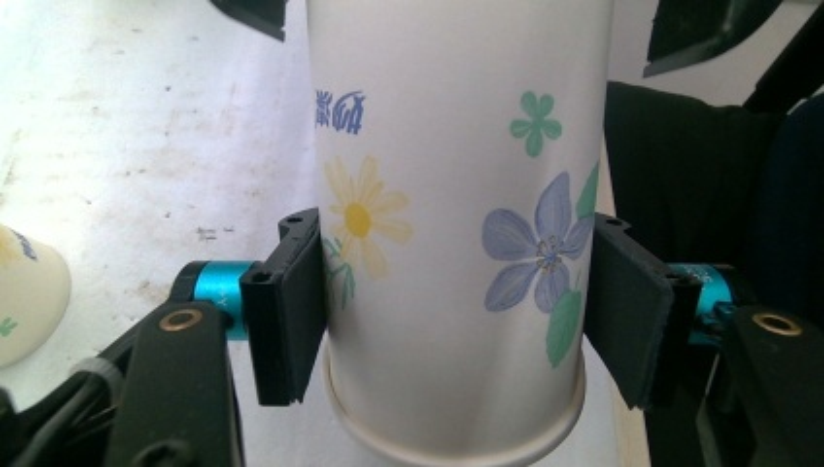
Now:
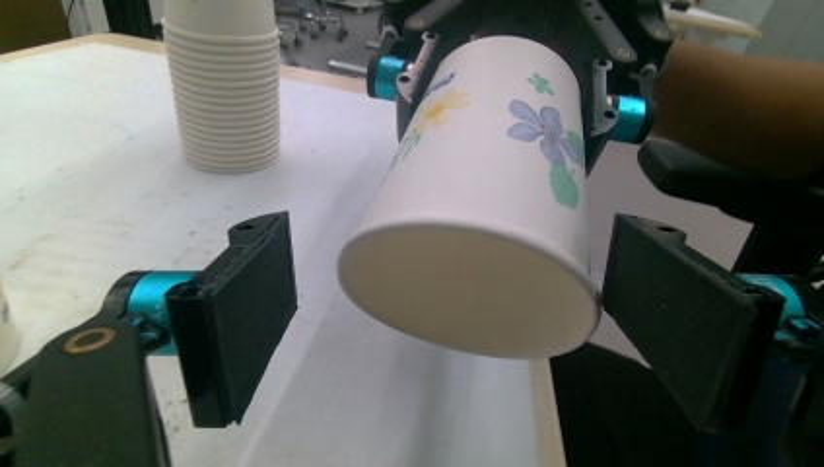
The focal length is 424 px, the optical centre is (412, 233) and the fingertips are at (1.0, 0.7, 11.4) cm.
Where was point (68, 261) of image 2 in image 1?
[58, 160]
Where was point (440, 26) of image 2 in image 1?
out of view
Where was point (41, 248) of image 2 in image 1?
[22, 150]
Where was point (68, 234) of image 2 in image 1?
[39, 125]
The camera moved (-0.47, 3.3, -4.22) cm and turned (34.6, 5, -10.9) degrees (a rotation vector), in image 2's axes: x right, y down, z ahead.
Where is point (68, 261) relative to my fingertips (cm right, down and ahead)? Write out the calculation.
In image 1: (58, 160)
Lens distortion: small
With the camera's turn undone = (58, 160) rotated by (-34.6, -5, 10.9) degrees = (-27, 350)
Disparity in x = -27 - 68 = -95 px
Pixels from centre = -27 - 412 = -439 px
Depth = (focal length * move right - pixels from centre * move ahead) / disparity = (424 * (-0.47) - (-439) * (-4.22)) / (-95) = (-199.28 - 1852.58) / (-95) = -2051.86 / (-95) = 21.6 cm
Right of the camera: about -17.7 cm
Down from the camera: about 1.5 cm
Offset = (right, down, depth) - fingertips = (-17.7, 1.5, 21.6) - (1.0, 0.7, 11.4) = (-18.7, 0.8, 10.2) cm
Would the fingertips close on that exact spot? no
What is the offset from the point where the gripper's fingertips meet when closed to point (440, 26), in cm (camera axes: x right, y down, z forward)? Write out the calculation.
In image 1: out of view, so can't triangulate
Estimated depth: about 15.6 cm
Right of the camera = (x - centre x) * depth / focal length = (440 - 412) * 15.6 / 424 = 1.0 cm
Down from the camera = (y - centre y) * depth / focal length = (26 - 233) * 15.6 / 424 = -7.6 cm
Offset = (right, down, depth) - fingertips = (1.0, -7.6, 15.6) - (1.0, 0.7, 11.4) = (0.0, -8.3, 4.2) cm
Would the fingertips close on that exact spot? no
